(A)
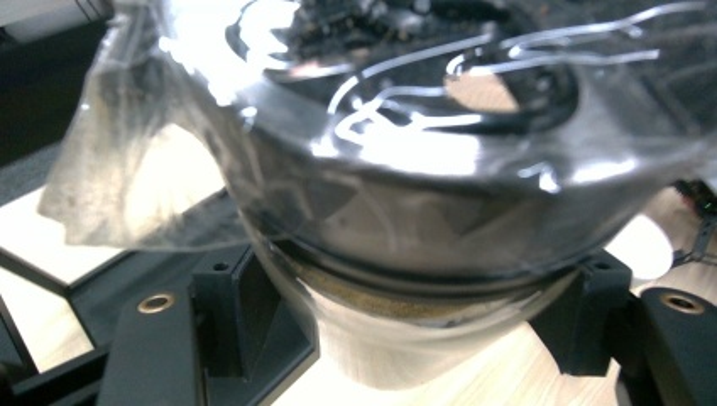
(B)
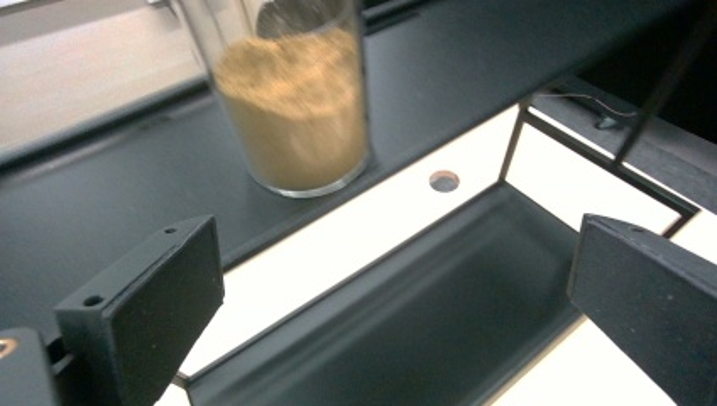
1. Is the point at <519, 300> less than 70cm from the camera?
Yes.
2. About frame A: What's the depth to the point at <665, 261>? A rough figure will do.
Close to 43cm.
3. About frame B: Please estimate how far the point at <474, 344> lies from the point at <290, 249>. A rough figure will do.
28cm
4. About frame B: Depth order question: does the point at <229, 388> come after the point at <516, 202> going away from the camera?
No.
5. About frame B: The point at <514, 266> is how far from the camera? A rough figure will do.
About 48cm.
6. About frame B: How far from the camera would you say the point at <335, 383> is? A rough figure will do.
It's 41cm away.
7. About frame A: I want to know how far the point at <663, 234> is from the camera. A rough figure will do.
Somewhere near 46cm.
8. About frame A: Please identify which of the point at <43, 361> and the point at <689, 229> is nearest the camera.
The nearer one is the point at <43, 361>.
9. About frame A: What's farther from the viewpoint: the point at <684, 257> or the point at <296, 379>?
My answer is the point at <684, 257>.
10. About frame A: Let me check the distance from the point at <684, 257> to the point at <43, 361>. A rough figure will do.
The distance is about 71cm.
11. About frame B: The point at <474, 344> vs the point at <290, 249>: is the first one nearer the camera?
Yes.
